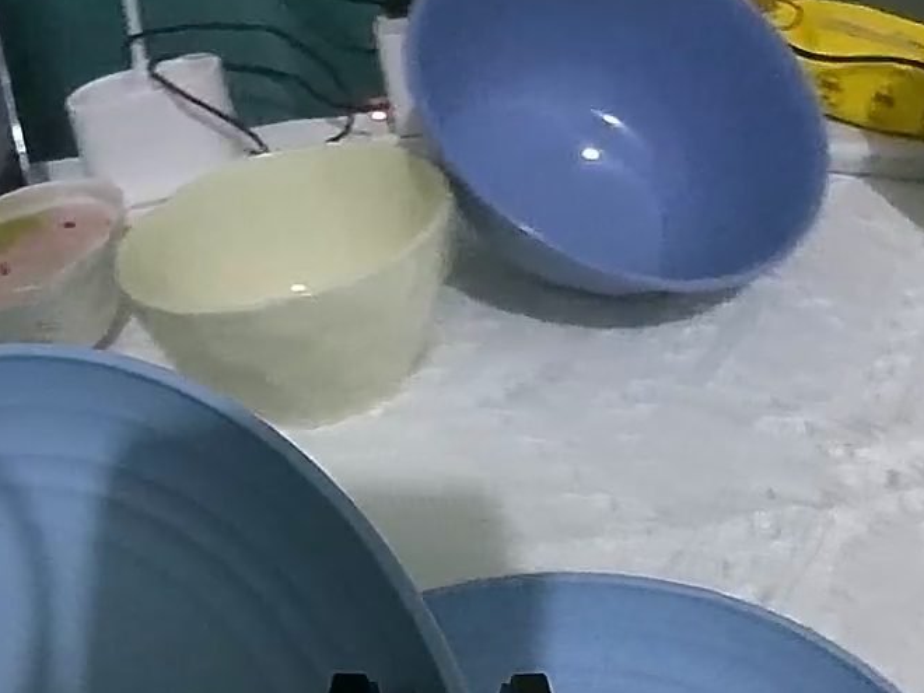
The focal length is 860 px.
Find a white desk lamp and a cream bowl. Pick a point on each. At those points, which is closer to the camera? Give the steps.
White desk lamp: pixel (137, 135), depth ≈ 42.7 cm
Cream bowl: pixel (286, 254), depth ≈ 33.7 cm
Compare the depths: 33.7 < 42.7
Closer to the camera: cream bowl
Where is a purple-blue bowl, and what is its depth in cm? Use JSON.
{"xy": [620, 121], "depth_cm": 35.0}
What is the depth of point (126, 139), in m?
0.427
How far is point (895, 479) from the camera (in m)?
0.245
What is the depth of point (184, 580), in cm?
14.8
